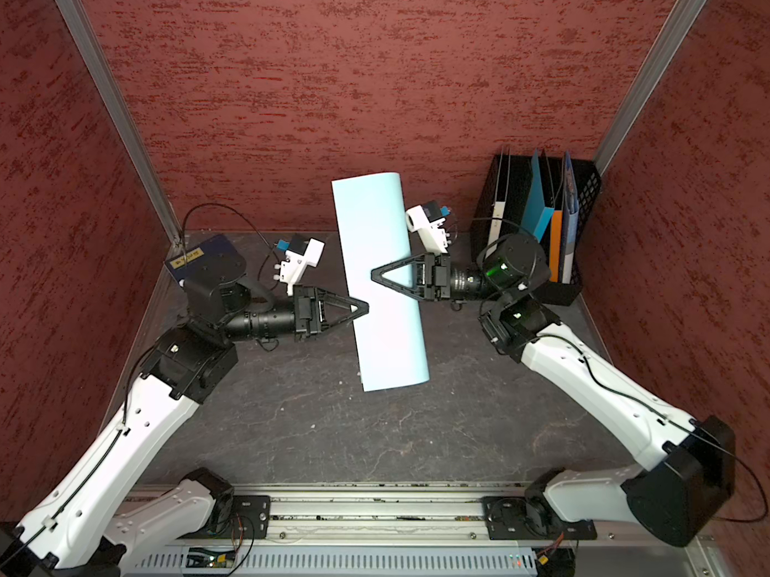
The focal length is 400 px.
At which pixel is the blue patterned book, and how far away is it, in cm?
(569, 202), 92.4 cm
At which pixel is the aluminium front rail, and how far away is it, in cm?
(310, 531), 74.3 cm
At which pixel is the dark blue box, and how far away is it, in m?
(214, 263), 0.468 m
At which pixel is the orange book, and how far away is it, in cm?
(558, 216), 88.5 cm
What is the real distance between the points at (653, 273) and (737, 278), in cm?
18.8
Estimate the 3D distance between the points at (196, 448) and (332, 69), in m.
0.862
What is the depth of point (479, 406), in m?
0.898
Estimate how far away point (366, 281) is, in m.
0.554
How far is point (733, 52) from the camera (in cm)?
70.2
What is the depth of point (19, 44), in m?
0.678
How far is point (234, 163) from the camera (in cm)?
107.2
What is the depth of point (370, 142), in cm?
101.6
